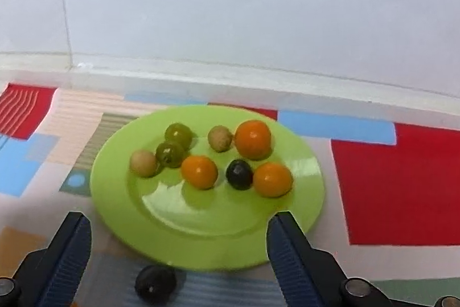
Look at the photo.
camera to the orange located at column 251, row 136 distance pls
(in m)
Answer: 0.343 m
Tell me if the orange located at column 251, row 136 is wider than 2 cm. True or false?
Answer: True
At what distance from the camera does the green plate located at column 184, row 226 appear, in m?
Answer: 0.290 m
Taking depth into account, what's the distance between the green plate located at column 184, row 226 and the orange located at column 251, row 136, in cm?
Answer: 11.4 cm
